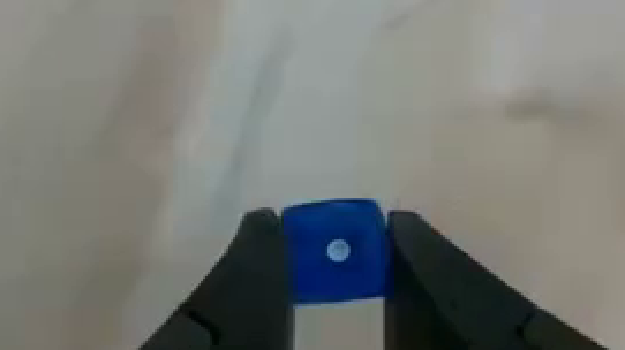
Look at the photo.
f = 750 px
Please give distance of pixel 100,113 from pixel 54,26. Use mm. about 18 millimetres
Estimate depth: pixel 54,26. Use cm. about 13.1 centimetres
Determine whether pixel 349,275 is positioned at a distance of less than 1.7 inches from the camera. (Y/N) N
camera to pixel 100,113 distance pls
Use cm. about 12.9 centimetres
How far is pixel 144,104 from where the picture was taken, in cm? about 13.0 centimetres
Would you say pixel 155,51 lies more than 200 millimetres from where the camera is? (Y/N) N
